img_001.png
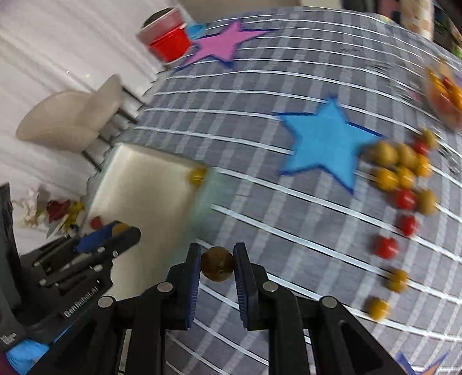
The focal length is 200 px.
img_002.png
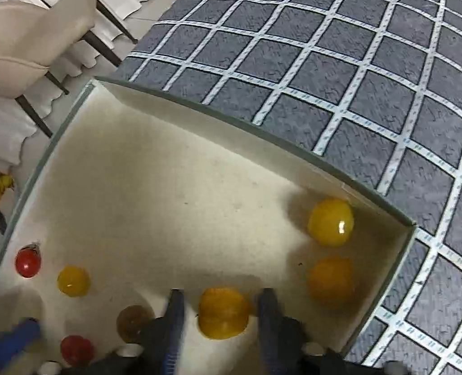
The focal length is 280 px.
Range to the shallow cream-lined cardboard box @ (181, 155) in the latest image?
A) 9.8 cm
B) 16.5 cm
B
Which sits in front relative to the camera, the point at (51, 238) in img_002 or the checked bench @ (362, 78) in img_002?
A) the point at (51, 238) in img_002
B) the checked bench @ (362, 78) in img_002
B
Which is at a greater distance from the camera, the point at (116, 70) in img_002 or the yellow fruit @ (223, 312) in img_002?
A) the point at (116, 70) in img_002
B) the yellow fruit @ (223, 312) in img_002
A
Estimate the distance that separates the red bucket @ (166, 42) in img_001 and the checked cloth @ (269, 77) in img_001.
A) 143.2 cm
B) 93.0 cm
A
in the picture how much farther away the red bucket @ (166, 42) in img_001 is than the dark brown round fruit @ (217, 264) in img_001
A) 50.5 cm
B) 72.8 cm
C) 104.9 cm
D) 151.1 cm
C
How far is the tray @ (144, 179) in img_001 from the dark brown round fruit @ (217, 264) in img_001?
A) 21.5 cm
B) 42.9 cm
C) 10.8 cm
A
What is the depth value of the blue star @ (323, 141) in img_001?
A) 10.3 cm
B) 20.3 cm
B
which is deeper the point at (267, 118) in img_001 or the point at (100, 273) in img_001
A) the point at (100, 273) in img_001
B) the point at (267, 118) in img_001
B
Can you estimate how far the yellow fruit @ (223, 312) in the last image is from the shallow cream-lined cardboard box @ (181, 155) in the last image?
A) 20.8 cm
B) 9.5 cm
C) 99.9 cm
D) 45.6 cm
B
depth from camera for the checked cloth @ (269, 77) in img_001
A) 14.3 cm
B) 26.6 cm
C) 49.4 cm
B
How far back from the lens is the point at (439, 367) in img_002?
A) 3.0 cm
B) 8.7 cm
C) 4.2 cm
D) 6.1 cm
B
